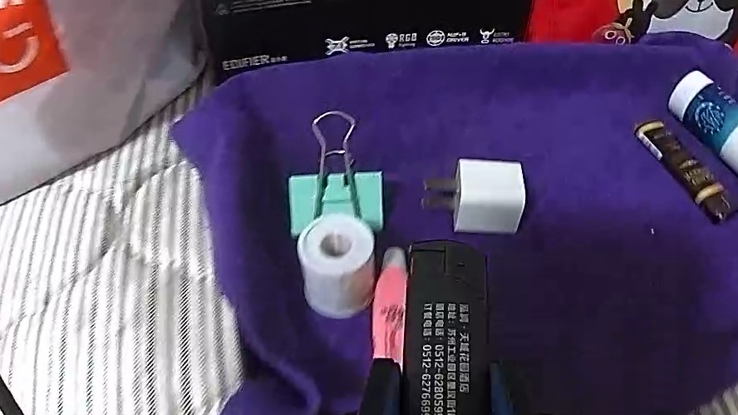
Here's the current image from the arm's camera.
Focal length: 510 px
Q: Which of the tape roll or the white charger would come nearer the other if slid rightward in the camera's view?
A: the tape roll
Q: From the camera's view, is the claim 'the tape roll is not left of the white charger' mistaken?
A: yes
